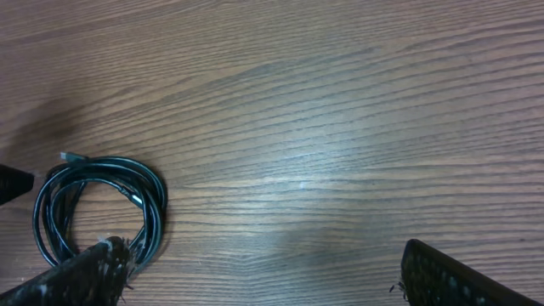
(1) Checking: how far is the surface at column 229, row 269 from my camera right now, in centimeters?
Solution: 26.8 centimeters.
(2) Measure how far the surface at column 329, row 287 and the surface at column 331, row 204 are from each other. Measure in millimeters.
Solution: 75 millimeters.
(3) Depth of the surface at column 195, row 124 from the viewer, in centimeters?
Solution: 29.6 centimeters.
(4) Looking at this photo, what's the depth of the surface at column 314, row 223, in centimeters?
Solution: 26.1 centimeters.
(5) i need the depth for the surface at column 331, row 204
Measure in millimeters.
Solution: 262 millimeters.
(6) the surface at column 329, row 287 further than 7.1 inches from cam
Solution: Yes.
